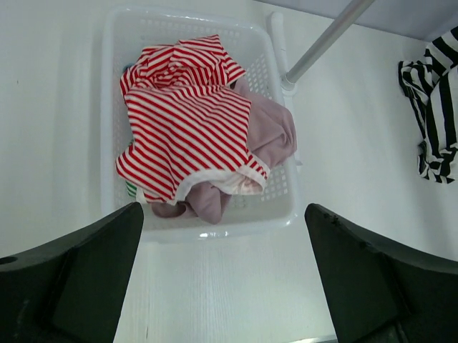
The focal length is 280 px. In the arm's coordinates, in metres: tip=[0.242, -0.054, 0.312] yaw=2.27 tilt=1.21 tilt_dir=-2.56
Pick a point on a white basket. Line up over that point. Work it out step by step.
White basket: at (134, 28)
Where the gripper would land: (176, 242)
Offset right in the image ≈ -0.085 m
Offset up in the image ≈ 0.321 m
Image right, in the arm's axes = (cos(yaw), sin(yaw)) = (cos(2.27), sin(2.27)) = (-0.644, 0.765)
Image up, in the arm's axes = (-sin(yaw), cos(yaw)) = (-0.765, -0.644)
Move = offset right × image right + offset up × image up = -0.085 × (-0.644, 0.765) + 0.321 × (-0.765, -0.644) = (-0.191, -0.272) m
New position = tip + move = (0.242, -0.054) + (-0.191, -0.272) = (0.051, -0.326) m
Length of the move = √((-0.191)² + (-0.272)²) = 0.332 m
Lined up before the move (within 0.02 m)? 0.332 ≥ 0.02, so no
